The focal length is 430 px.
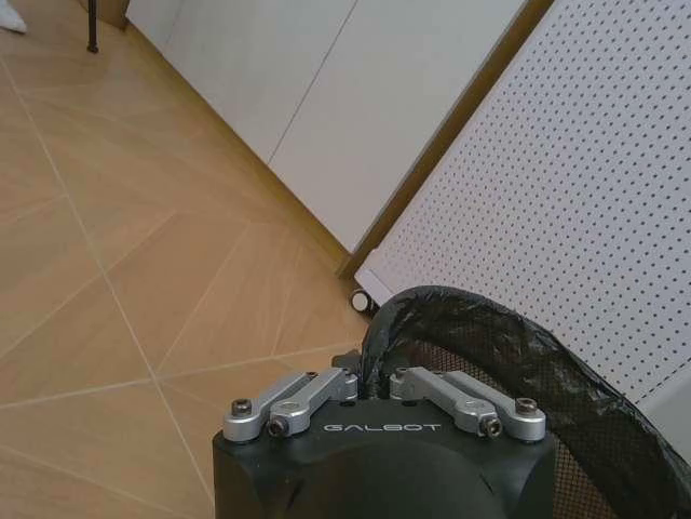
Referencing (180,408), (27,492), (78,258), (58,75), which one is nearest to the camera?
(27,492)

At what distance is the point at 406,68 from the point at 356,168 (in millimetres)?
253

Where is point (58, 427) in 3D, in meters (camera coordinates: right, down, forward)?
(-0.297, 0.166, 0.433)

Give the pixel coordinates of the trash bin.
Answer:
[507, 346]

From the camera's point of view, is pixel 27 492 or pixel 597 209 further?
pixel 597 209

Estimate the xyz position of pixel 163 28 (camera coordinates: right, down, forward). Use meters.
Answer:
(-0.689, -0.887, 1.574)

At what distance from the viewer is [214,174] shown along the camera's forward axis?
3.813 ft

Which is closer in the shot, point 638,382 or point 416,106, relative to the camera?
point 638,382

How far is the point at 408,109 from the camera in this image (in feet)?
3.183

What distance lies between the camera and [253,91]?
1.288m

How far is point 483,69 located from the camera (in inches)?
34.51

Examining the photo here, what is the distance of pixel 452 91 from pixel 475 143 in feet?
0.454

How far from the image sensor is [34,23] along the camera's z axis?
1327mm

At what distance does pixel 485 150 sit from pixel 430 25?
1.091ft

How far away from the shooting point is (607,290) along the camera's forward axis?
0.706 m

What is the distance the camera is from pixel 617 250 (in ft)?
2.300

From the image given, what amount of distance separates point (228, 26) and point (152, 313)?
111.0cm

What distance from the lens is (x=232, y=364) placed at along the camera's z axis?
0.640 meters
